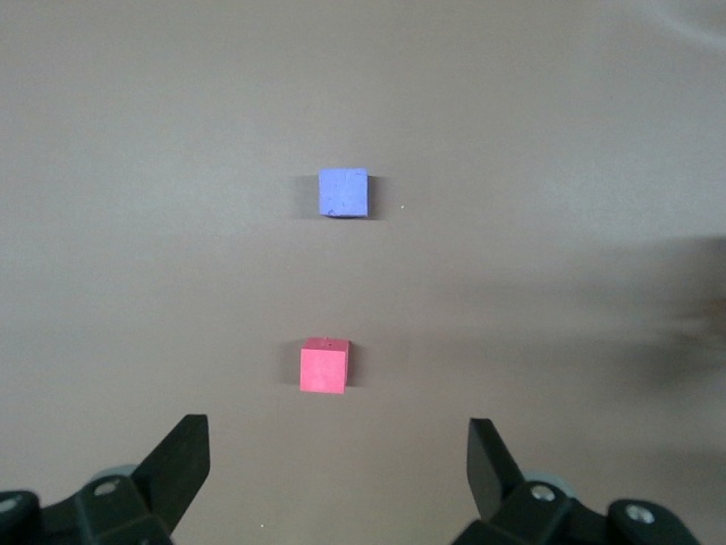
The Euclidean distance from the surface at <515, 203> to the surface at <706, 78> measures 303mm.
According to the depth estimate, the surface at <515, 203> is 617mm from the camera.
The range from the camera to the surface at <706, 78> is 594mm.
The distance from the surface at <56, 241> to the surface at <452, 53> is 628mm.
